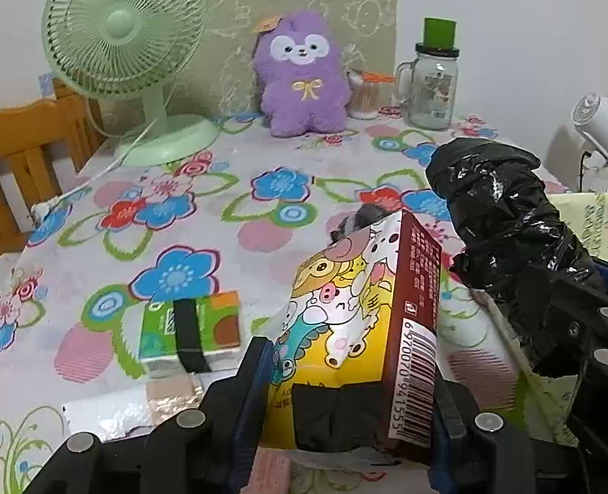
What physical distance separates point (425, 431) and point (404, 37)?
2.329 feet

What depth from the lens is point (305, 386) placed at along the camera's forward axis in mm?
93

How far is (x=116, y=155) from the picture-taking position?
53.6cm

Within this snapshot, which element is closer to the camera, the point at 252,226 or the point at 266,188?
the point at 252,226

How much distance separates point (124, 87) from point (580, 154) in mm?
1049

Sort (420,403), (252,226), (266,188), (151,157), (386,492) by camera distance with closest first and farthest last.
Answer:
1. (420,403)
2. (386,492)
3. (252,226)
4. (266,188)
5. (151,157)

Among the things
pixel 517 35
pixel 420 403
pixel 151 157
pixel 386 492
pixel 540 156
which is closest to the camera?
pixel 420 403

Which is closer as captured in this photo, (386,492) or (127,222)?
(386,492)

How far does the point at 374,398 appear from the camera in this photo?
80 mm

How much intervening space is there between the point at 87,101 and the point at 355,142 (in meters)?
0.48

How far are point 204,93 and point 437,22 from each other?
1.378 ft

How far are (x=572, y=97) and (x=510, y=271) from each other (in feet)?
2.93

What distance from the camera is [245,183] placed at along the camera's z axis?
0.45m

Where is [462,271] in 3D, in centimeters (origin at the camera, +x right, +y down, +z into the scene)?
(6.5, 1.0, 14.8)

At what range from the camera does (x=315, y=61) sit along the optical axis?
21.00 inches

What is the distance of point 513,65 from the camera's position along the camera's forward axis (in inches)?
25.87

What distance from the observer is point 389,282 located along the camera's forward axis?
99 mm

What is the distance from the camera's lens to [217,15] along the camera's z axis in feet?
1.83

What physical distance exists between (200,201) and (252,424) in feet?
1.21

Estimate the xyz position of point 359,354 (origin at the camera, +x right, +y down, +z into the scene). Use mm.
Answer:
(13, 26, 89)

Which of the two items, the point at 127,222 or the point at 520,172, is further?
the point at 127,222

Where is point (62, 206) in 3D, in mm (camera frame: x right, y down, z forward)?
(-329, -55, 439)

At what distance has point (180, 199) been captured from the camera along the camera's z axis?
0.43 metres
